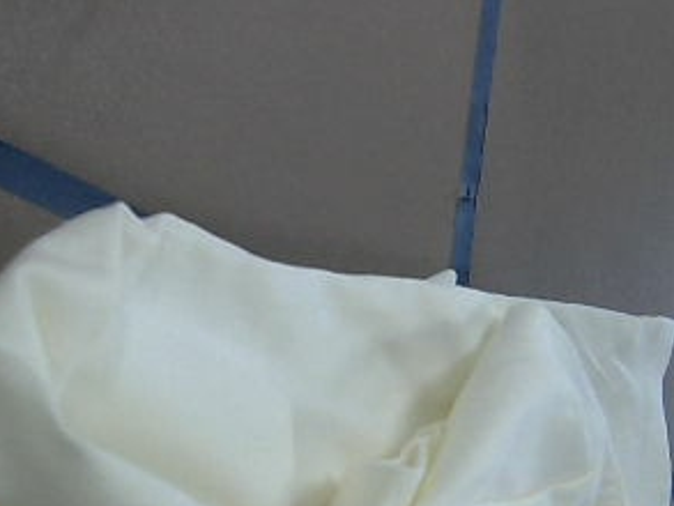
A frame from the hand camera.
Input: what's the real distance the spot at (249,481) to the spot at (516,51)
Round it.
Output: 20 centimetres
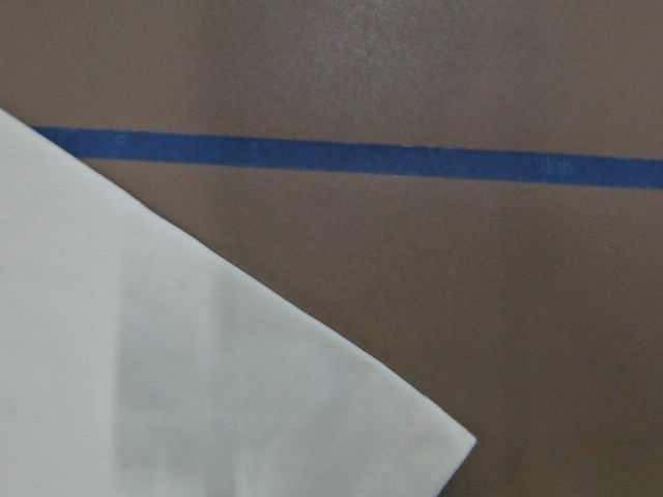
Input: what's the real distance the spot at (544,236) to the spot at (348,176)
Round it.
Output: 7 centimetres
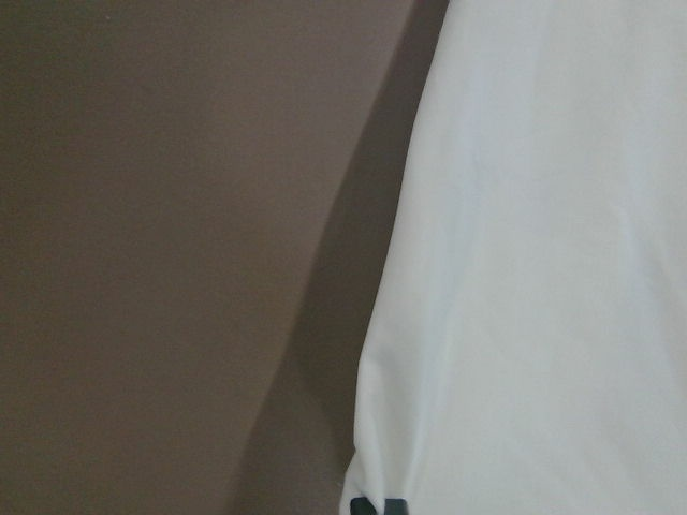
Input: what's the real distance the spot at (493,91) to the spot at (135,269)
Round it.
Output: 16 centimetres
